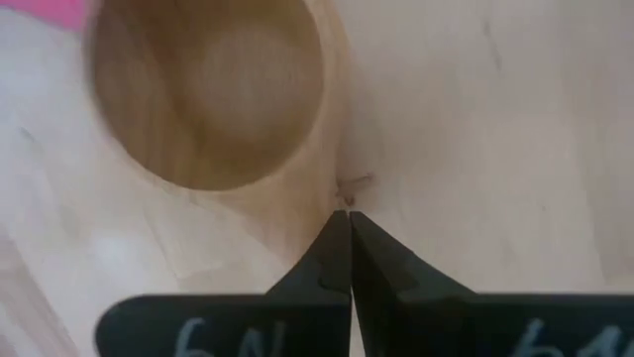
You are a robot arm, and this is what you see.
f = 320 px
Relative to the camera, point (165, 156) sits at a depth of 15.4 cm.
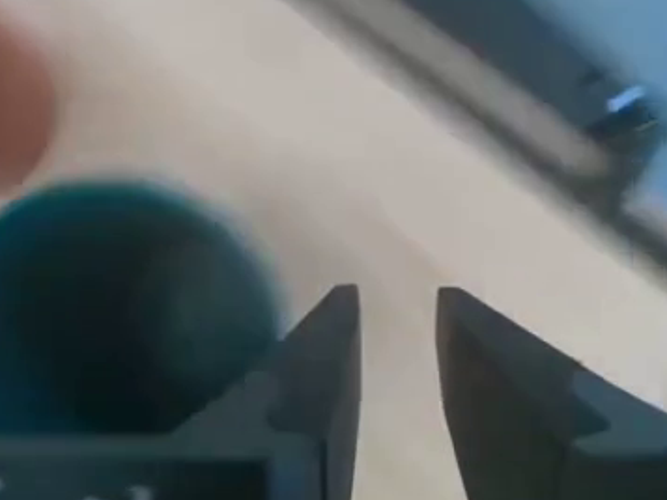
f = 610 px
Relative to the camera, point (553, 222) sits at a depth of 23.7 cm.
